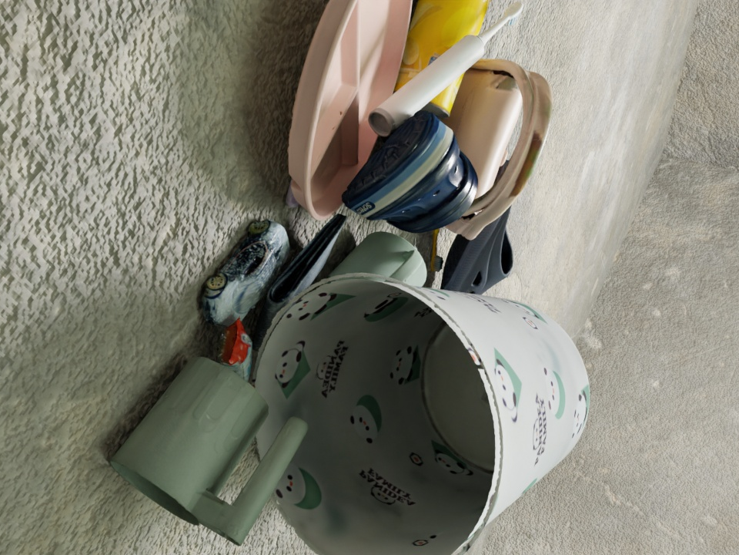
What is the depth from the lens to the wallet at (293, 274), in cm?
64.7
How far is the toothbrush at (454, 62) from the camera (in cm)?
65.6
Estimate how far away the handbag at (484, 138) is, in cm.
73.9
